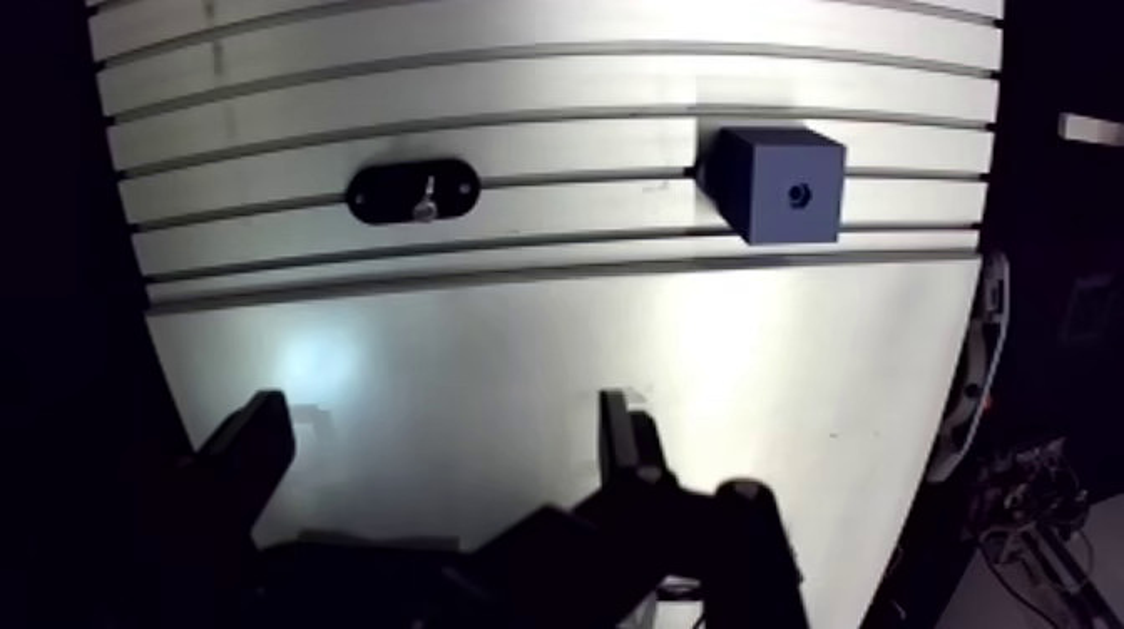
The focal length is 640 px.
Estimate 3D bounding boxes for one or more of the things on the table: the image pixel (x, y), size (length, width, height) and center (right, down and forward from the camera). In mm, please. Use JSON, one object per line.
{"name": "blue box", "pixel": [771, 186], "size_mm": [93, 80, 69], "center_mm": [155, -102, 460]}

